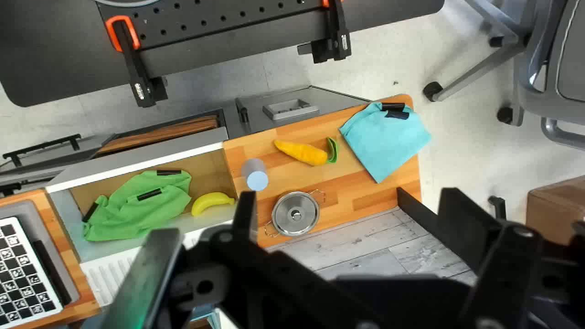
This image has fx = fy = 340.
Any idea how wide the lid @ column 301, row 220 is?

The lid @ column 301, row 220: about 0.100 metres.

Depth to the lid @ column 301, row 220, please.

Depth: 0.710 metres.

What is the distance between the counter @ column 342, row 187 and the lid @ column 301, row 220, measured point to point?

That's roughly 0.111 metres.

